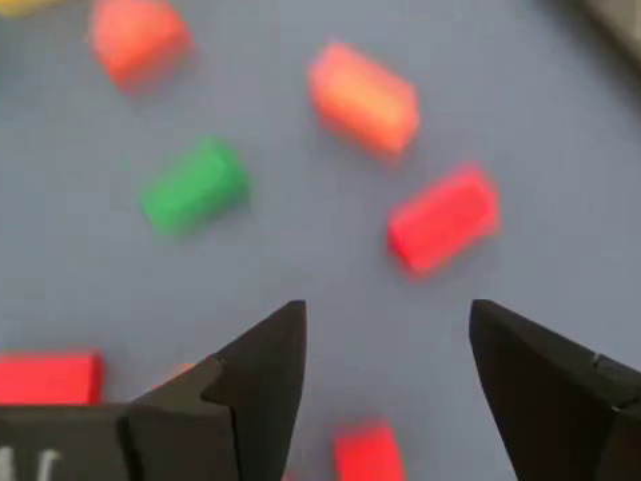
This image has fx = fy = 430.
Are the jaws nearer the green block near (203, 185) or the small red cube near (43, 378)? Answer in a sentence.
The closer one is the green block.
